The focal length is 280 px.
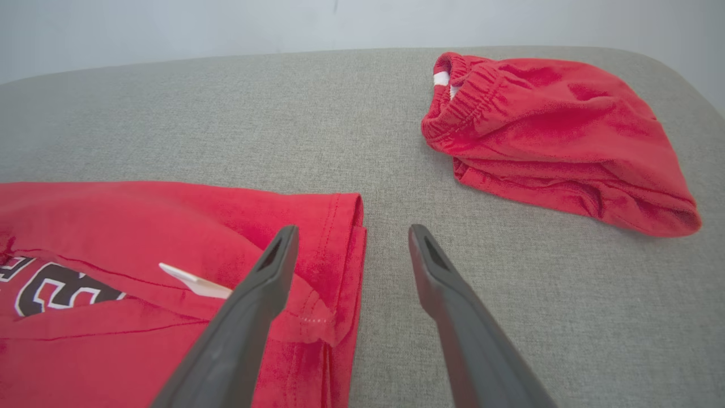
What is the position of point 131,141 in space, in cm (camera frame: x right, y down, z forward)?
(-21.1, -5.6, 24.8)

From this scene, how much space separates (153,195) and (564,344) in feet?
0.870

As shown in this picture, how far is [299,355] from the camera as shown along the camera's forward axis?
0.135 metres

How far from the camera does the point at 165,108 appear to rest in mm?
275

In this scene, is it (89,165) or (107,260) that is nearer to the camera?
(107,260)

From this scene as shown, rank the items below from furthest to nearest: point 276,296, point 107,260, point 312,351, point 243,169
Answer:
1. point 243,169
2. point 107,260
3. point 312,351
4. point 276,296

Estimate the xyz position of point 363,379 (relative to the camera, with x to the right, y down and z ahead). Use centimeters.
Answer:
(0.0, 9.0, 14.0)

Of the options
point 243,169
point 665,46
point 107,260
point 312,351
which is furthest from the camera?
point 665,46

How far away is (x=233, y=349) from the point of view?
0.200 ft

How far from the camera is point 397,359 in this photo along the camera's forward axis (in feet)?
0.468

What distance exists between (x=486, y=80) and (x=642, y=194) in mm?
112

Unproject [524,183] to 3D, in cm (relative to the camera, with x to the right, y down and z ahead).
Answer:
(10.3, -1.2, 17.8)

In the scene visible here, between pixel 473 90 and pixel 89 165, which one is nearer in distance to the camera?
pixel 473 90

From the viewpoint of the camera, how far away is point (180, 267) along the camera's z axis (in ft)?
0.487

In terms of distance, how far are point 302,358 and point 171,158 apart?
0.197m

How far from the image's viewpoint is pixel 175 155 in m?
0.231

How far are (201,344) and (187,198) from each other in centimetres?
15.7

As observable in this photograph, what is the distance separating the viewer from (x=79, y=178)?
228mm

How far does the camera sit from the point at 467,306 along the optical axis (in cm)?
7.1

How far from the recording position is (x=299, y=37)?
475 millimetres

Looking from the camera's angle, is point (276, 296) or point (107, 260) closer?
point (276, 296)

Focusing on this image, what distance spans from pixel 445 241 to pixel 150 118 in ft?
0.968

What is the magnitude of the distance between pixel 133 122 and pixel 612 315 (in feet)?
1.318
